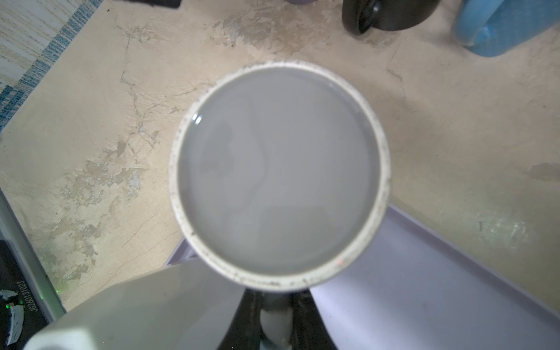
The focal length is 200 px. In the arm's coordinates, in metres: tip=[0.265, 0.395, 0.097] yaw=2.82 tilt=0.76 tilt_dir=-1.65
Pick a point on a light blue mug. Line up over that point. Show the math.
Light blue mug: at (494, 24)
Where the gripper would land: (295, 259)
Error right in the image ~ 0.157 m
Error up in the image ~ 0.159 m
Image right, in the arm's axes = (cos(yaw), sin(yaw)) = (cos(2.82), sin(2.82)) = (-0.949, 0.316)
Image up, in the arm's axes = (-sin(yaw), cos(yaw)) = (-0.316, -0.949)
Move = error right * image right + error up * image up = 0.157 * (-0.949, 0.316) + 0.159 * (-0.316, -0.949) = (-0.199, -0.101) m
Goal = tip + move = (0.265, 0.395) + (-0.199, -0.101) = (0.066, 0.294) m
Distance to move = sqrt((-0.199)**2 + (-0.101)**2) = 0.223 m
Lined up already (within 0.02 m)? 0.223 >= 0.02, so no
